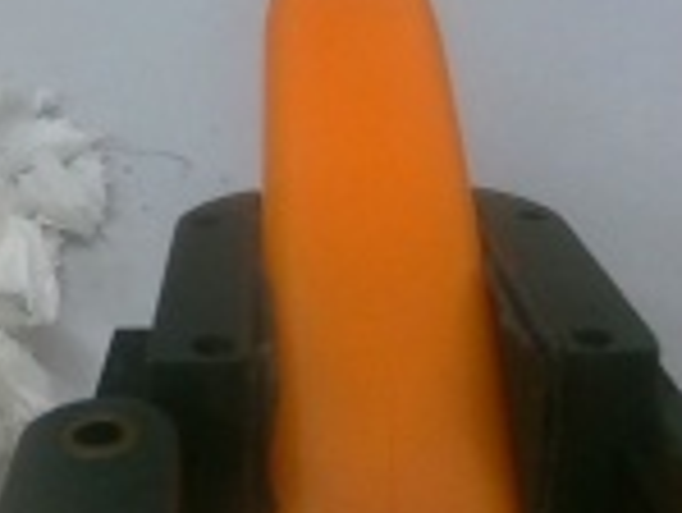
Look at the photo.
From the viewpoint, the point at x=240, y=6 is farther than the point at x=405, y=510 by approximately 21 centimeters.
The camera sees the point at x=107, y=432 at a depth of 7 centimeters.
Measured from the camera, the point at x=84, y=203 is 24 centimeters away.
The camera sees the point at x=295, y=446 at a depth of 8 centimeters.
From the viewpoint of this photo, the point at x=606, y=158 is 25 centimeters away.
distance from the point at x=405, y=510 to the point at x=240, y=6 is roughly 23 centimeters
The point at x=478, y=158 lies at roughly 25 centimeters from the camera.
